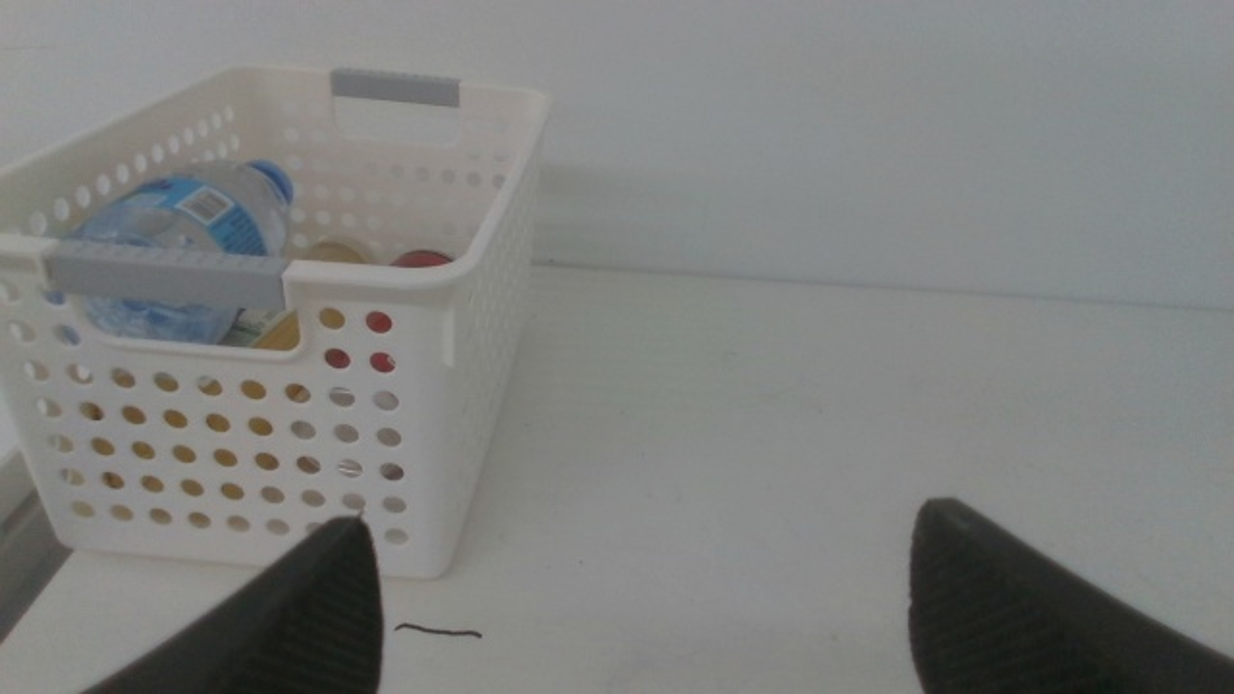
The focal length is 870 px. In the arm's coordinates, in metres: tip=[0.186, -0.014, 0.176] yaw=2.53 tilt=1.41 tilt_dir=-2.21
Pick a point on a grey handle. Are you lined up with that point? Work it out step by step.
Grey handle: pixel (396, 89)
Spot straight below the gripper: below the picture
Error right in the picture ≈ -0.123 m
Error up in the picture ≈ 0.422 m
Picture right, in the arm's axes = (cos(yaw), sin(yaw)) = (cos(2.53), sin(2.53)) = (-0.819, 0.574)
Picture up, in the arm's axes = (-sin(yaw), cos(yaw)) = (-0.574, -0.819)
Move = error right · picture right + error up · picture up = -0.123 · (-0.819, 0.574) + 0.422 · (-0.574, -0.819) = (-0.141, -0.416) m
Goal = tip + move = (0.186, -0.014) + (-0.141, -0.416) = (0.045, -0.430) m
Length of the move = √((-0.141)² + (-0.416)²) = 0.439 m
Lined up (within 0.02 m)? 0.439 ≥ 0.02, so no
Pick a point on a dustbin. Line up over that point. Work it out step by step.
Dustbin: pixel (234, 444)
Spot straight below the gripper: below the picture
Error right in the picture ≈ -0.131 m
Error up in the picture ≈ 0.174 m
Picture right, in the arm's axes = (cos(yaw), sin(yaw)) = (cos(2.53), sin(2.53)) = (-0.819, 0.574)
Picture up, in the arm's axes = (-sin(yaw), cos(yaw)) = (-0.574, -0.819)
Move = error right · picture right + error up · picture up = -0.131 · (-0.819, 0.574) + 0.174 · (-0.574, -0.819) = (0.007, -0.218) m
Goal = tip + move = (0.186, -0.014) + (0.007, -0.218) = (0.193, -0.232) m
Length of the move = √(0.007² + (-0.218)²) = 0.218 m
Lined up to begin with (within 0.02 m)? 0.218 ≥ 0.02, so no
